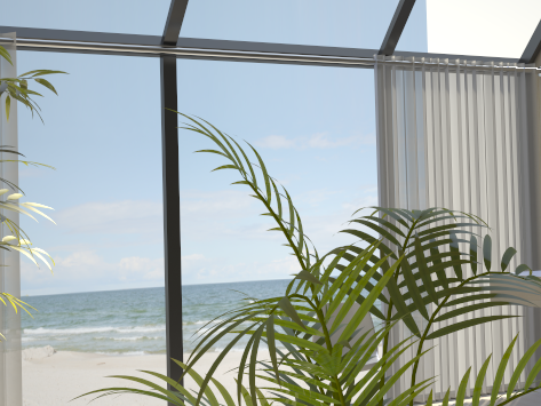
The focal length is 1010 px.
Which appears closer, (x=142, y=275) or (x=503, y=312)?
(x=503, y=312)

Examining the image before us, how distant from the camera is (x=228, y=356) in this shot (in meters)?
16.1

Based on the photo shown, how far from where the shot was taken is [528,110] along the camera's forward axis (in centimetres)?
644

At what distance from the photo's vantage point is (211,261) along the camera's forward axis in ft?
52.9

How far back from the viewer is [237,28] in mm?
16281

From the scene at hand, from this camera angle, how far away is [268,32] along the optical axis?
16.4m

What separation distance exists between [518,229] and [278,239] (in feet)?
33.1

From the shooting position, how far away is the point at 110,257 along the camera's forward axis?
620 inches

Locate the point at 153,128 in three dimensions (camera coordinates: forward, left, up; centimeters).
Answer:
(1596, 182, 117)

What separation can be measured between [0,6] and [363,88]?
5783mm

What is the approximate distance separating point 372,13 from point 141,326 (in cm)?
629

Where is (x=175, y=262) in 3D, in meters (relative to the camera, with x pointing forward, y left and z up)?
(5.52, 0.51, -0.32)

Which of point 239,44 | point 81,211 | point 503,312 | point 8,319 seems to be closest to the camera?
point 8,319

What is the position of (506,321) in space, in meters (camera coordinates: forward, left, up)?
(6.31, -1.48, -0.75)

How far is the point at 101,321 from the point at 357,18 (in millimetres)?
6357

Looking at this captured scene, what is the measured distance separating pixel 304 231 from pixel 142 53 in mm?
11079

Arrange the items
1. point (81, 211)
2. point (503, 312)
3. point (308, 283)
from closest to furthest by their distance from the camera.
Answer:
point (308, 283) < point (503, 312) < point (81, 211)

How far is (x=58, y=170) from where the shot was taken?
51.0 feet

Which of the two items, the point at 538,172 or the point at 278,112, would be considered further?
the point at 278,112

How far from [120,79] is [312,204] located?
3.63 m

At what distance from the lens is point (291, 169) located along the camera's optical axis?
16379mm

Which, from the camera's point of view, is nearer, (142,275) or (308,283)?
(308,283)

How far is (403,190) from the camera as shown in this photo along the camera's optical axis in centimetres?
601
